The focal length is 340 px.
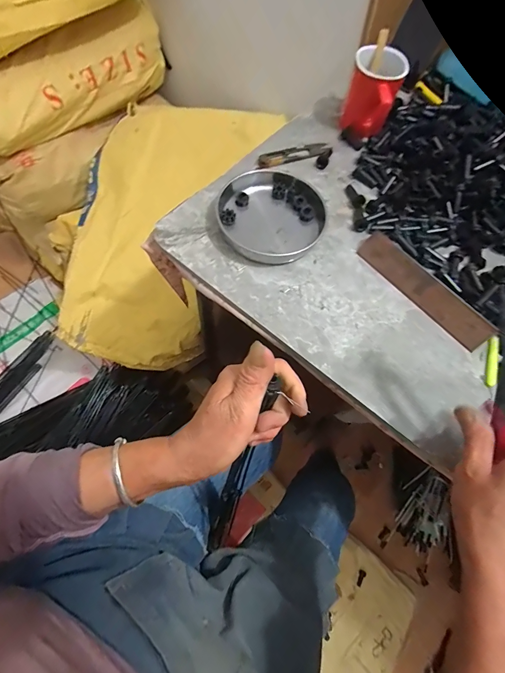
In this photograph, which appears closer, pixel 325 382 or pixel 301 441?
pixel 325 382

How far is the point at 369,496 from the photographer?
1.07 m

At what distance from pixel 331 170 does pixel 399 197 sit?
110mm

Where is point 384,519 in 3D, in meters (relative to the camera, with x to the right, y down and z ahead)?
(0.409, 0.569, 1.047)

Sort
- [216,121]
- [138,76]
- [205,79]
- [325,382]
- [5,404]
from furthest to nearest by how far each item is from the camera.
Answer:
[205,79]
[5,404]
[138,76]
[216,121]
[325,382]

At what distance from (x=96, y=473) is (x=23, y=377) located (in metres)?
1.11

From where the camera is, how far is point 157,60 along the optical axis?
1.03 meters

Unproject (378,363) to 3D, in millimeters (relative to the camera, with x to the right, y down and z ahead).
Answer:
(144, 31, 386)

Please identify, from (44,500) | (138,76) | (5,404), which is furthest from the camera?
(5,404)

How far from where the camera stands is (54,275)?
1.19m

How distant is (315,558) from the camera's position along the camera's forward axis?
499 mm

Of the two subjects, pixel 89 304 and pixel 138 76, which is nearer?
pixel 89 304

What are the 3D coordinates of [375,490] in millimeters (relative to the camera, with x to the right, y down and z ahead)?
(393, 491, 1077)

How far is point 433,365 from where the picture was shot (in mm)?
388

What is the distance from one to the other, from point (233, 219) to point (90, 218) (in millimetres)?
656

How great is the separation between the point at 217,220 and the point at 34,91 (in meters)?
0.73

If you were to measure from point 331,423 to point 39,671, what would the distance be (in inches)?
36.73

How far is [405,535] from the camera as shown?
1.02 m

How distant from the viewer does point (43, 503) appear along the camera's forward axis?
259mm

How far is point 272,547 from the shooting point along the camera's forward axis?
1.699 feet

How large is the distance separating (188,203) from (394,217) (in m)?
0.29

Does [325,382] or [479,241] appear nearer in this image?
[325,382]

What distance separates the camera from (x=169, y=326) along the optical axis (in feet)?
2.89
